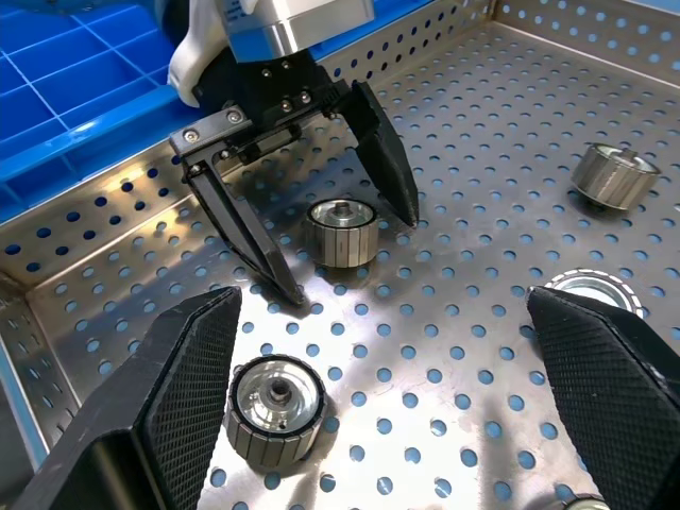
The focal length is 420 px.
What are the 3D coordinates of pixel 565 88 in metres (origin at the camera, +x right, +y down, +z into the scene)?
(0.167, -0.120, 0.298)

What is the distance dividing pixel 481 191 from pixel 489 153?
0.035m

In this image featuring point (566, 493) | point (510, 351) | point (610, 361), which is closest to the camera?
point (610, 361)

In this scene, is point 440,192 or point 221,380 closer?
point 221,380

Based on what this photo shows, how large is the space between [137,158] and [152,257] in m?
0.053

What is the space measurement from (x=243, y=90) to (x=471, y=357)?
153 mm

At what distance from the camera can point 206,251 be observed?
227 mm

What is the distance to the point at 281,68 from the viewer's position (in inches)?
7.43

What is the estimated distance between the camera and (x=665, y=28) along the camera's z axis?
0.280 m

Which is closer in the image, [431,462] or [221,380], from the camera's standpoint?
[221,380]

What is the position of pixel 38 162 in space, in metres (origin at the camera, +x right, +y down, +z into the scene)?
(-0.136, -0.043, 0.190)

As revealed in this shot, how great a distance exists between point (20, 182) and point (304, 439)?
0.176 m

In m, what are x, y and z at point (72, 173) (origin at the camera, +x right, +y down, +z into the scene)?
(-0.129, -0.040, 0.203)

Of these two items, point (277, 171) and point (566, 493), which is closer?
point (566, 493)

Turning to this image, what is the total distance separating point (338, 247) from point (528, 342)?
0.096 meters

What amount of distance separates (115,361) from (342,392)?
0.106 meters

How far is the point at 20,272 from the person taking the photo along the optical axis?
8.22 inches

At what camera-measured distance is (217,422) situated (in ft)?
0.283

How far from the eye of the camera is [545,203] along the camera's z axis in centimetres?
23.5

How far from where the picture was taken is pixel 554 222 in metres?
0.226

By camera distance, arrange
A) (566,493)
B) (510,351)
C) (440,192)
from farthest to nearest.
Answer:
(440,192) → (510,351) → (566,493)

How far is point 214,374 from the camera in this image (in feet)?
0.276

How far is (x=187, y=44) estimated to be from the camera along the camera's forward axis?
0.177 m
